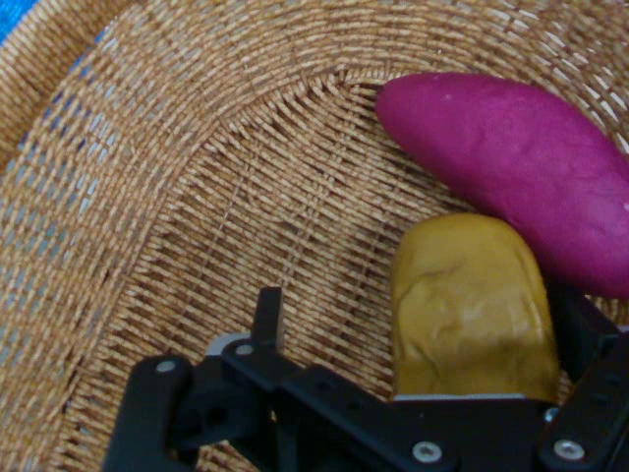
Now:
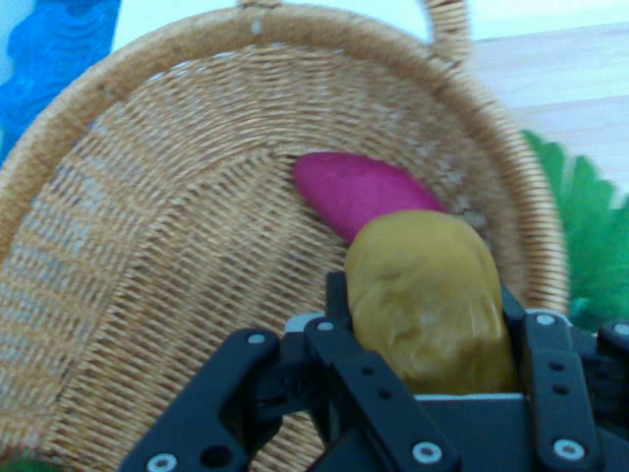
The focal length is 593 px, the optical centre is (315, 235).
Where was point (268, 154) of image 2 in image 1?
[337, 83]
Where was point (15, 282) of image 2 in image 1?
[1, 255]
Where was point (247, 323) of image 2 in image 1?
[317, 310]
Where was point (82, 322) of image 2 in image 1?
[93, 307]
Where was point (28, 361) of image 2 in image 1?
[23, 360]
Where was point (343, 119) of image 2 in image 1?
[442, 32]
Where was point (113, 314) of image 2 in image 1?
[135, 297]
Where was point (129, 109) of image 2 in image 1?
[149, 16]
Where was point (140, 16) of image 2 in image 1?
out of view
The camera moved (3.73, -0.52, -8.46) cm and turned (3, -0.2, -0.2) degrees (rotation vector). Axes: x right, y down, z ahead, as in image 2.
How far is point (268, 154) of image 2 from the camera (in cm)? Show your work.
Match in image 1: (337, 83)
Lens distortion: small
Without the rotation = (337, 83) rotated by (-3, 0.2, 0.2) degrees = (339, 116)
Parallax in x = 339 − 268 = 71 px
Pixels from centre = 339 − 315 = 24 px
Depth = (focal length × move right − pixels from centre × move ahead) / parallax = (593 × 3.73 − 24 × (-8.46)) / 71 = (2211.89 − (-203.04)) / 71 = 2414.93 / 71 = 34.0 cm
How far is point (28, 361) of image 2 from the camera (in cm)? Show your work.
Match in image 1: (23, 360)
Lens distortion: small
Without the rotation = (23, 360) rotated by (-3, 0.2, 0.2) degrees = (21, 392)
Parallax in y = 392 − 361 = 31 px
Pixels from centre = 392 − 235 = 157 px
Depth = (focal length × move down − pixels from centre × move ahead) / parallax = (593 × (-0.52) − 157 × (-8.46)) / 31 = (-308.36 − (-1328.22)) / 31 = 1019.86 / 31 = 32.9 cm
